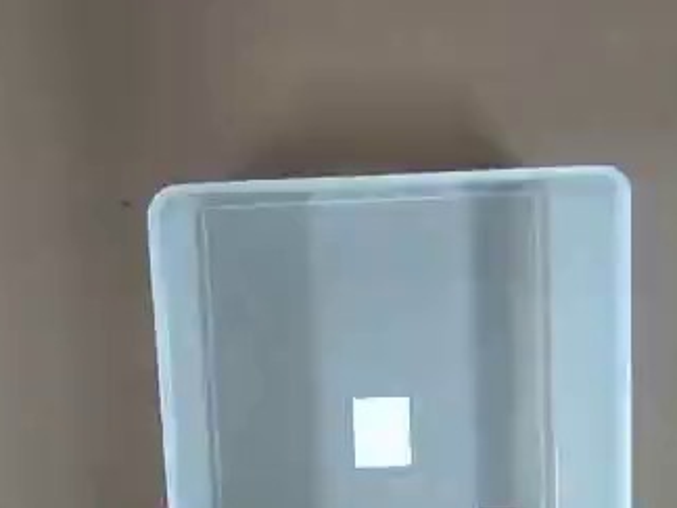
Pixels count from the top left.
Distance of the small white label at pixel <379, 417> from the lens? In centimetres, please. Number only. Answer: 51.0
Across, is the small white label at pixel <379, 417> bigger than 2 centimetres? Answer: Yes
